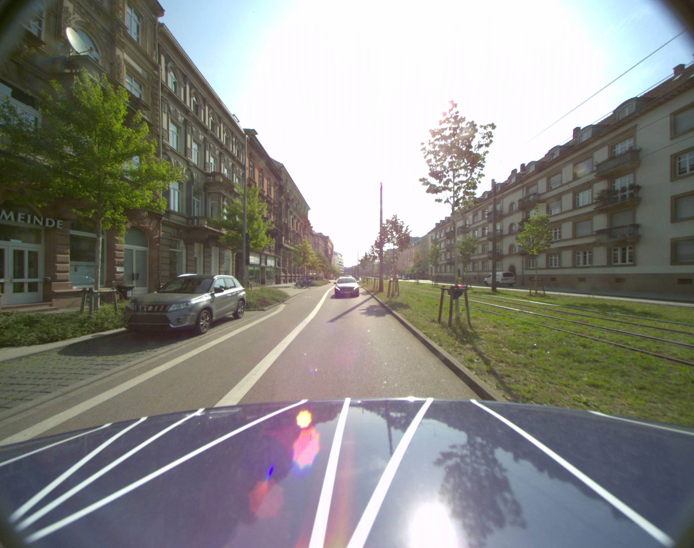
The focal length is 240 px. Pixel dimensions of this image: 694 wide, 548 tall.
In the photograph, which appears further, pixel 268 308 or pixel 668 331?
pixel 268 308

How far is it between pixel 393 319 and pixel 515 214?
37193 millimetres

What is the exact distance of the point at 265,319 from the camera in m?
9.79

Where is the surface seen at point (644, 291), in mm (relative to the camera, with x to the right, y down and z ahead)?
(24399, 1202, 20069)

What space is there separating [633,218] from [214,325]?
3217 centimetres

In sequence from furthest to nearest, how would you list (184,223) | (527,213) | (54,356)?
1. (527,213)
2. (184,223)
3. (54,356)

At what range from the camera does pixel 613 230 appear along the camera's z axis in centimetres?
2250

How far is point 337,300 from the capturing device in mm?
16364

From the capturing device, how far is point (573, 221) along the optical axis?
26.6 meters

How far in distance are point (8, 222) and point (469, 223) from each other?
57142mm

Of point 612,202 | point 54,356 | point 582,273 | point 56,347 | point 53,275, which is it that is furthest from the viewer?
point 582,273

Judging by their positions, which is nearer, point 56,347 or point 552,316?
point 56,347

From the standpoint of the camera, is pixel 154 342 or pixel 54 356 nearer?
pixel 54 356

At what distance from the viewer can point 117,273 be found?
1200 cm

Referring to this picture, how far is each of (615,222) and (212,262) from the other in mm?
36375

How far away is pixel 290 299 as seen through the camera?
17568 mm

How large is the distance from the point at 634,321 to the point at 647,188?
2016cm

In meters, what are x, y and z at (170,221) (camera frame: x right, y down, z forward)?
(-11.32, -3.51, 15.52)

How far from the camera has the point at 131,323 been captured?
5795 mm

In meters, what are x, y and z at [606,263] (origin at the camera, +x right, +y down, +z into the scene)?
(24.50, -1.25, 23.11)

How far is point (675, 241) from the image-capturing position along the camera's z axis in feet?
59.8

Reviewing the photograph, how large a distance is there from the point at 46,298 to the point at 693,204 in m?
37.5

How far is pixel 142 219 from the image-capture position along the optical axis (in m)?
12.1
